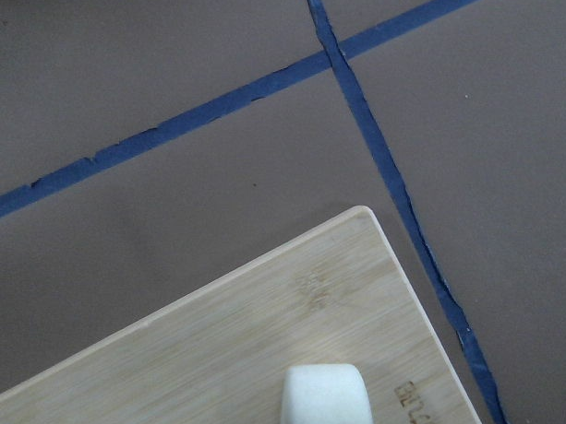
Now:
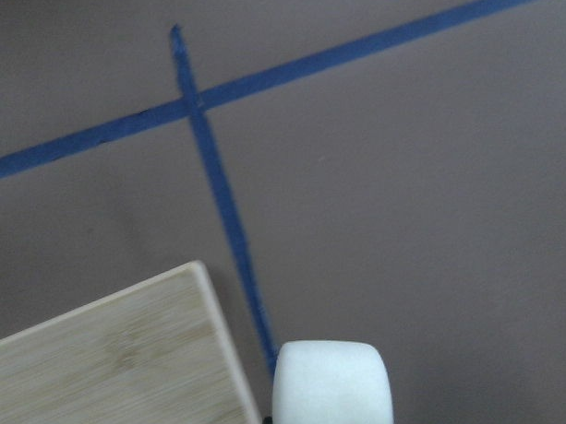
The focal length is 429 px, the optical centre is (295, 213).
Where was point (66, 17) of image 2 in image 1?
out of view
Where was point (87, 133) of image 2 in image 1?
[240, 93]
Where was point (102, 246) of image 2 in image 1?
[269, 200]
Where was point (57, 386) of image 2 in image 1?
[257, 334]
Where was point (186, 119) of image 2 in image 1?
[331, 70]
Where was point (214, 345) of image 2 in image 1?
[397, 279]
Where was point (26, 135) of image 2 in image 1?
[183, 101]
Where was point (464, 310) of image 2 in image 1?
out of view
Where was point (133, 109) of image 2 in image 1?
[280, 65]
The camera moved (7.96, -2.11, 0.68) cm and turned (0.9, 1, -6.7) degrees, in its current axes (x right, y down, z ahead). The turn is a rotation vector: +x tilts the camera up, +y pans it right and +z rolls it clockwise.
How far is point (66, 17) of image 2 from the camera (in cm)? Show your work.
Same point in image 1: out of view, so can't triangulate
Estimated depth ≈ 21.7 cm
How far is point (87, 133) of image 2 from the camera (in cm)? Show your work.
Same point in image 1: (240, 93)
Lens distortion: small
Corrected for the turn = (240, 93) rotated by (-0.9, -1, 6.7) degrees = (247, 94)
Parallax in x = 247 − 87 = 160 px
Pixels from centre = 247 − 295 = -48 px
Depth = (focal length × move right − pixels from centre × move ahead) / parallax = (429 × 7.96 − (-48) × 0.68) / 160 = (3414.84 − (-32.64)) / 160 = 3447.48 / 160 = 21.5 cm
